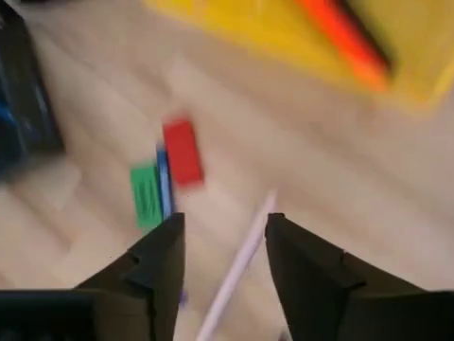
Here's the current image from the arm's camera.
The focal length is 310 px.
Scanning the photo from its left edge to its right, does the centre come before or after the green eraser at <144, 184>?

After.

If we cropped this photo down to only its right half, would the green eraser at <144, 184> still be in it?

No.

